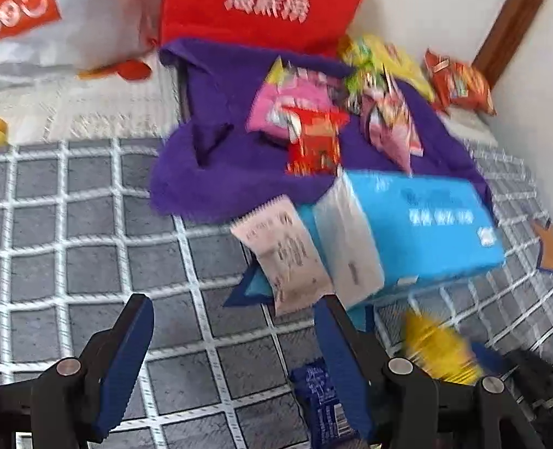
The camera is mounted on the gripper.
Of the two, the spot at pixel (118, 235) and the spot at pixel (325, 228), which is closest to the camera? The spot at pixel (118, 235), I think.
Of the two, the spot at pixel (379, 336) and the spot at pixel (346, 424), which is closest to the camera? The spot at pixel (346, 424), I think.
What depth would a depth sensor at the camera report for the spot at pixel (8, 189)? It's roughly 18.6 centimetres from the lens.
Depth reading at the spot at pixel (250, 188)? About 22.6 centimetres.
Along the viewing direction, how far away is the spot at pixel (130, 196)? It's 22.2 centimetres away.
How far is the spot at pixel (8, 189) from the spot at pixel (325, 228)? roughly 24.1 centimetres
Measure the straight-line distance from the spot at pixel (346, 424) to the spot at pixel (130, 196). Around 21.0 centimetres.
